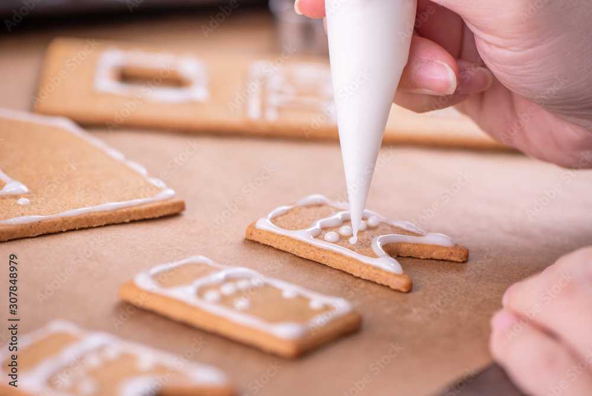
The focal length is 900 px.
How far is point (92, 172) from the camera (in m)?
0.27
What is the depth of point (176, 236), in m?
0.24
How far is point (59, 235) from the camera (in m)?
0.23
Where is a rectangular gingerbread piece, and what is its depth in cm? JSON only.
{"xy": [218, 95], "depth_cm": 34.7}
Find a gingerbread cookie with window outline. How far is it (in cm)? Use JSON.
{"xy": [241, 306], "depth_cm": 19.7}
